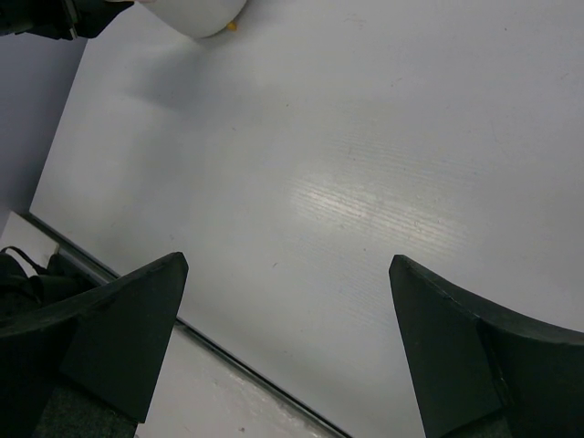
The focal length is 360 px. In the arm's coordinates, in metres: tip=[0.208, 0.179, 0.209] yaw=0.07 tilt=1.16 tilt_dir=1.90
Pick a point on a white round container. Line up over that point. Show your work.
White round container: pixel (197, 18)
Spot straight below the gripper: (407, 281)
Offset right in the picture ≈ -0.216 m
Offset up in the picture ≈ 0.314 m
Picture right, in the arm's axes = (cos(yaw), sin(yaw)) = (cos(0.07), sin(0.07)) = (0.998, 0.070)
Picture up, in the arm's axes = (-sin(yaw), cos(yaw)) = (-0.070, 0.998)
Move = offset right × picture right + offset up × picture up = -0.216 × (0.998, 0.070) + 0.314 × (-0.070, 0.998) = (-0.238, 0.298) m
Target = tip + move = (0.208, 0.179) + (-0.238, 0.298) = (-0.030, 0.477) m
Distance to move = √((-0.238)² + 0.298²) = 0.381 m
Already lined up (within 0.02 m)? 0.381 ≥ 0.02, so no
